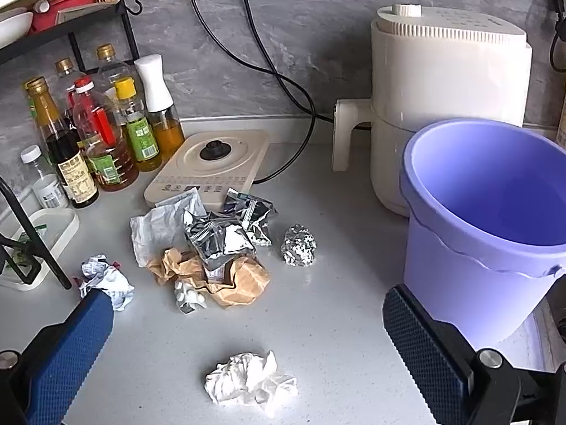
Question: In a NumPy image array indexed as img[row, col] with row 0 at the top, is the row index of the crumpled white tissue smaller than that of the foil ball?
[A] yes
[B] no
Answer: B

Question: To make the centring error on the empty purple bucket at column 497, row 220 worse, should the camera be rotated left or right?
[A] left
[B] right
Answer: A

